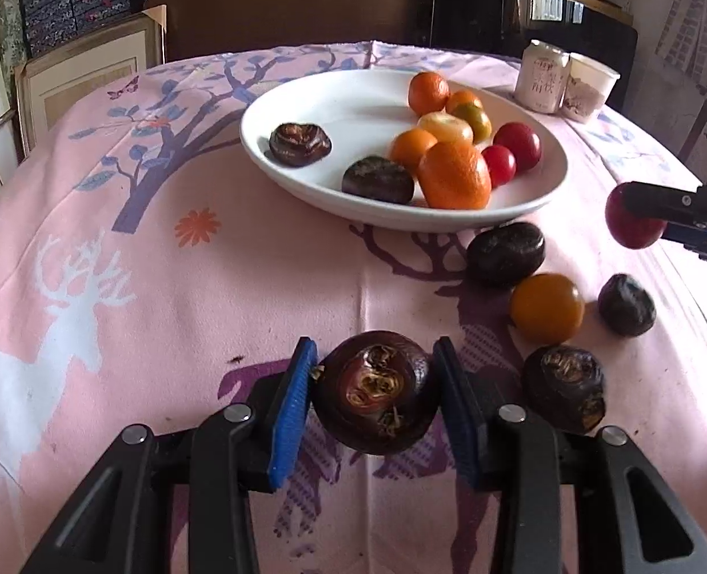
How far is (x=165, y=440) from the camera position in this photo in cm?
7.3

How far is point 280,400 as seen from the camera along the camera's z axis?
85 millimetres

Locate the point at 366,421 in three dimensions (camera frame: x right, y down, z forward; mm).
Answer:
(3, 39, 98)

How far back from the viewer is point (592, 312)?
17.4cm

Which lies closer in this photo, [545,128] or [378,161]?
[378,161]

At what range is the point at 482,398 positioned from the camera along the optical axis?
0.083 metres

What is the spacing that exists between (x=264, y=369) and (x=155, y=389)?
55mm

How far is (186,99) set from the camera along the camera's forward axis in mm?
341

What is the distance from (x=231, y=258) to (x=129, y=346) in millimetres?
76

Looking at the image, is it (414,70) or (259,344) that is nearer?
(259,344)

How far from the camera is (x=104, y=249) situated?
0.192 meters

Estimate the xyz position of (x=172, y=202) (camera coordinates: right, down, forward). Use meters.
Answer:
(-0.130, -0.058, 0.222)

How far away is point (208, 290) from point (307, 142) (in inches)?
4.81

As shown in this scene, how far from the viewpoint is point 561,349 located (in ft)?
0.457

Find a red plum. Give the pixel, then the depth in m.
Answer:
[630,231], 0.145 m

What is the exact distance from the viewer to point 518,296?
15.7cm

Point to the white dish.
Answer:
(322, 182)

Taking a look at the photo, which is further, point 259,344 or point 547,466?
point 259,344

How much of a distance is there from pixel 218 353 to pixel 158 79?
0.467m

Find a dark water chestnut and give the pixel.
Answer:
(376, 399)

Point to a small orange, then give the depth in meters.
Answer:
[547,309], 0.144 meters
